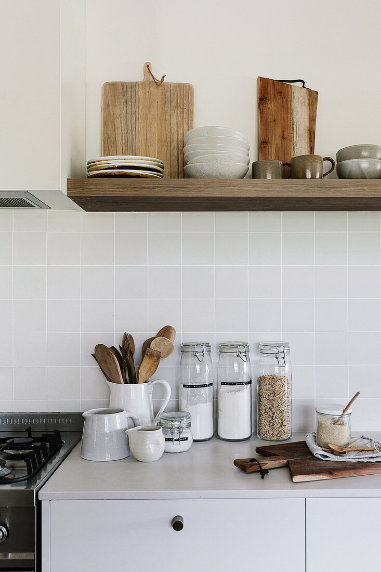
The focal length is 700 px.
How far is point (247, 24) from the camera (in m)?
2.110
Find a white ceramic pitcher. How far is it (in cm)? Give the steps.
Location: (138, 399)
Edge pixels: (109, 393), (167, 404)
Apparent size = √((167 - 109)² + (404 - 393)²) = 59 px
Real size ≈ 16.3 cm
Distance = focal length × real size / apparent size = 700 × 16.3 / 59 = 193.4 cm
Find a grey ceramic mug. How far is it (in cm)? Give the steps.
Location: (309, 166)
Edge pixels: (285, 164), (335, 164)
Apparent size = 335 - 285 = 50 px
Real size ≈ 13.7 cm
Distance = focal length × real size / apparent size = 700 × 13.7 / 50 = 191.8 cm
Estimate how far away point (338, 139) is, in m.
2.118
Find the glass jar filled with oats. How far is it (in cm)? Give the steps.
Location: (274, 392)
Edge pixels: (274, 341), (274, 440)
Apparent size = 440 - 341 = 99 px
Real size ≈ 28.2 cm
Distance = focal length × real size / apparent size = 700 × 28.2 / 99 = 199.4 cm
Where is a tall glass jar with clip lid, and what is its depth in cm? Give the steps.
Location: (197, 388)
Edge pixels: (193, 342), (201, 440)
Apparent size = √((201 - 193)² + (440 - 342)²) = 98 px
Real size ≈ 28.2 cm
Distance = focal length × real size / apparent size = 700 × 28.2 / 98 = 201.4 cm
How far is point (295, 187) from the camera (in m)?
1.848
